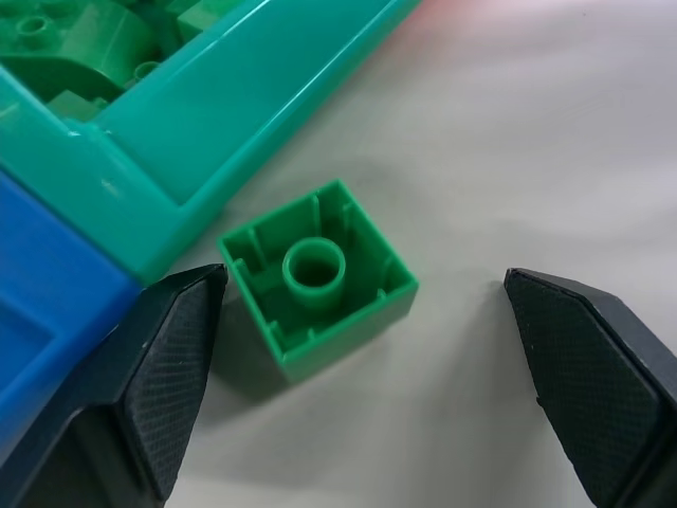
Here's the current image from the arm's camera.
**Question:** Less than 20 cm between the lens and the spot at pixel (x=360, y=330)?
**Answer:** Yes

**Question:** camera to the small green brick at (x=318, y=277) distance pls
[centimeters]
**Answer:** 9.2 cm

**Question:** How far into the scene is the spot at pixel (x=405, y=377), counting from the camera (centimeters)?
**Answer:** 9.4 cm

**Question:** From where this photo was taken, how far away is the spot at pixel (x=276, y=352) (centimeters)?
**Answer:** 7.8 cm

